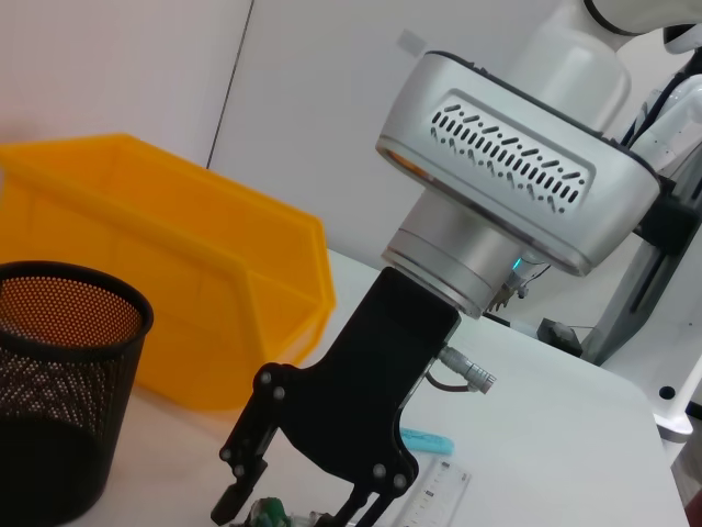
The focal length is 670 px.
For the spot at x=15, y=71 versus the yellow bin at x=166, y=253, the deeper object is the spot at x=15, y=71.
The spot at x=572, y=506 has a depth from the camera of 49.5 cm.
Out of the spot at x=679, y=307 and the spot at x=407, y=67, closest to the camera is the spot at x=407, y=67.
